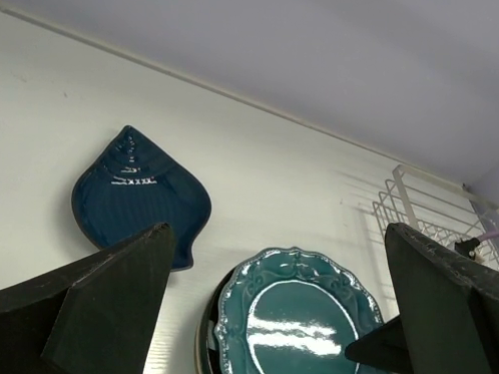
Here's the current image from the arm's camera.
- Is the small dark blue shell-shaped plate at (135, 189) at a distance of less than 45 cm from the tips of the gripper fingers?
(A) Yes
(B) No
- A
